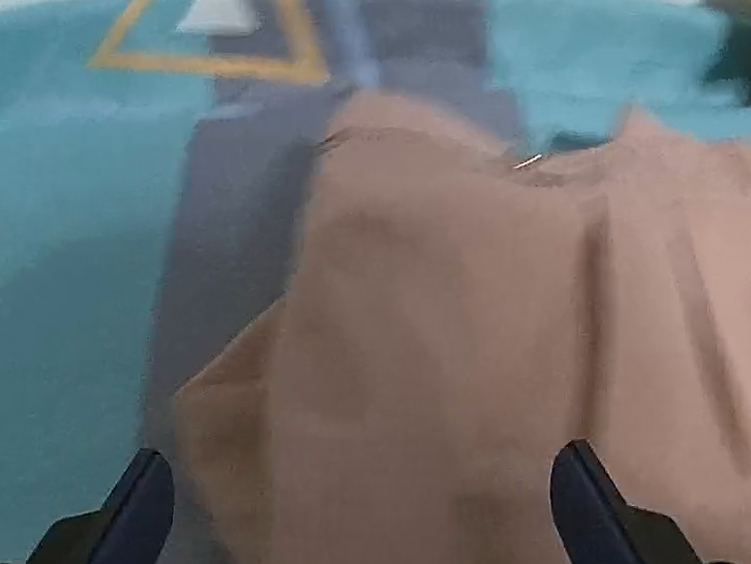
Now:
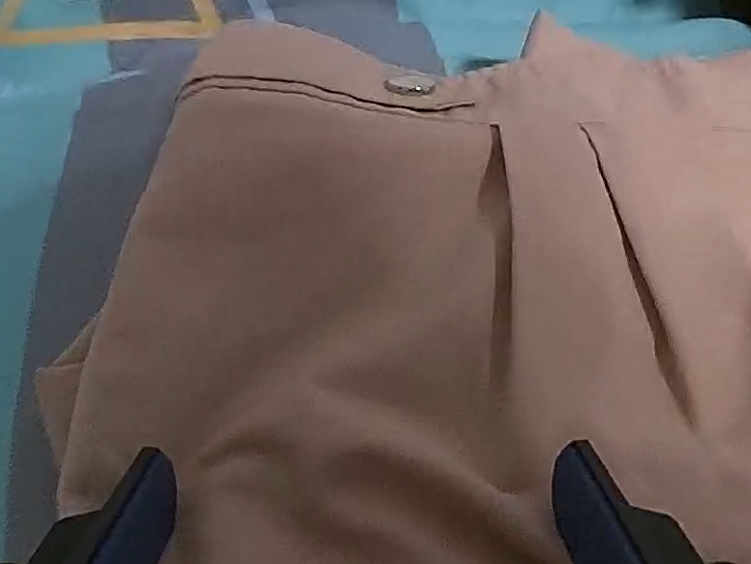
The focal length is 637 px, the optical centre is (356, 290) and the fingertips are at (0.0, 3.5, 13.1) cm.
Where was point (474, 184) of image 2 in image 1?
[564, 249]
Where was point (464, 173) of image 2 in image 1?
[556, 238]
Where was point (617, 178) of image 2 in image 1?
[687, 250]
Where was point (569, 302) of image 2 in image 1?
[640, 358]
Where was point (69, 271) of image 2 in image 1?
[188, 298]
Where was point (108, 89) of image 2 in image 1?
[219, 124]
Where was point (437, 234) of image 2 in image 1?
[529, 290]
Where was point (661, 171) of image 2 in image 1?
[725, 246]
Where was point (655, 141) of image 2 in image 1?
[721, 219]
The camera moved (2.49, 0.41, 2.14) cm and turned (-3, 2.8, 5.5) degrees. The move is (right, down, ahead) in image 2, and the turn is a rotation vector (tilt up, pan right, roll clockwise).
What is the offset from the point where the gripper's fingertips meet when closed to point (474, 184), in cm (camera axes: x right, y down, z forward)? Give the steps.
In image 1: (564, 249)
Lens distortion: too large to triangulate
Depth by eye: about 14.6 cm
Right of the camera = (x - centre x) * depth / focal length = (474 - 356) * 14.6 / 637 = 2.7 cm
Down from the camera = (y - centre y) * depth / focal length = (184 - 290) * 14.6 / 637 = -2.4 cm
Offset = (right, down, depth) - fingertips = (2.7, -2.4, 14.6) - (0.0, 3.5, 13.1) = (2.7, -5.9, 1.5) cm
Between the fingers? no
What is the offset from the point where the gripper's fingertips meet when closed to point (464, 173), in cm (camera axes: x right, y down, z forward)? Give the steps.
In image 1: (556, 238)
Lens distortion: too large to triangulate
Depth by eye: about 14.8 cm
Right of the camera = (x - centre x) * depth / focal length = (464 - 356) * 14.8 / 637 = 2.5 cm
Down from the camera = (y - centre y) * depth / focal length = (173 - 290) * 14.8 / 637 = -2.7 cm
Offset = (right, down, depth) - fingertips = (2.5, -2.7, 14.8) - (0.0, 3.5, 13.1) = (2.5, -6.2, 1.7) cm
Between the fingers? no
